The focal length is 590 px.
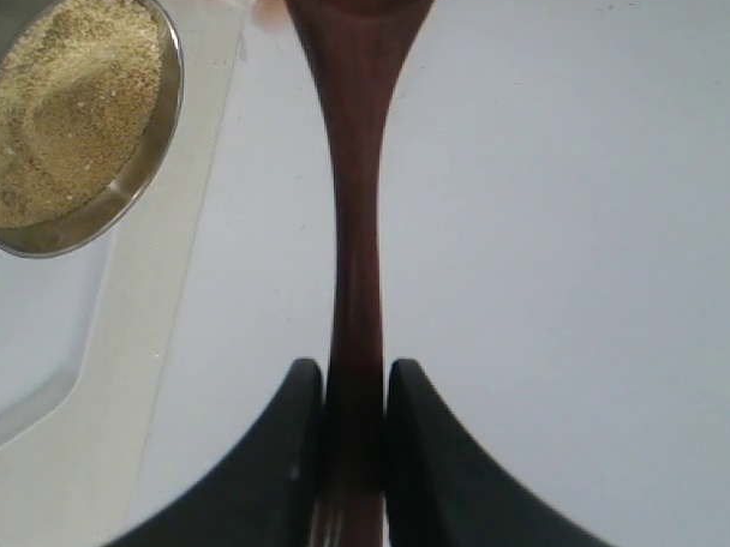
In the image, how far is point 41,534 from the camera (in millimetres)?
598

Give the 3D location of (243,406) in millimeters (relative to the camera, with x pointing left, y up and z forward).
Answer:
(135, -147, 665)

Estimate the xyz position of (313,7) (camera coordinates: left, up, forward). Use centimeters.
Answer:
(0.9, 4.8, 10.4)

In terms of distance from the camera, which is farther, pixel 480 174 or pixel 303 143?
pixel 303 143

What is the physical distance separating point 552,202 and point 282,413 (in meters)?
0.405

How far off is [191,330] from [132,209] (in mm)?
214

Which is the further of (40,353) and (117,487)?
(117,487)

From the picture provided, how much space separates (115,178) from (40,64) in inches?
3.39

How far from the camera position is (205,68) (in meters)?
0.471

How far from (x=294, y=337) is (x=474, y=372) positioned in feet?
0.600

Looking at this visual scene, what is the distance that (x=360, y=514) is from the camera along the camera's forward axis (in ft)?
0.331

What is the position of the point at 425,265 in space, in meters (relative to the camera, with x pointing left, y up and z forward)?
(-0.053, 0.007, 0.519)

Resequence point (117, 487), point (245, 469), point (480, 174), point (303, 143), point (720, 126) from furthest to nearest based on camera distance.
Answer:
point (117, 487) > point (303, 143) > point (480, 174) > point (720, 126) > point (245, 469)

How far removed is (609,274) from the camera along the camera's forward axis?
1.523ft

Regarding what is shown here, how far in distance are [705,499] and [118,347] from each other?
528 millimetres

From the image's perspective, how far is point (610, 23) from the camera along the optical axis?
1.314ft

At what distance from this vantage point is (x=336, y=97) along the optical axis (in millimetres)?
107

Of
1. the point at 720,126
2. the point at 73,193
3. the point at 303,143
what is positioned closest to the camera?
the point at 73,193

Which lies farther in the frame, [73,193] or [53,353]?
[53,353]

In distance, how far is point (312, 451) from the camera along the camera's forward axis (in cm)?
9.1

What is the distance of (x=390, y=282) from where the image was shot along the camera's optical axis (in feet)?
1.762

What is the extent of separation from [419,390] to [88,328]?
446 millimetres

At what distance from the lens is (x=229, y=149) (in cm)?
54.6
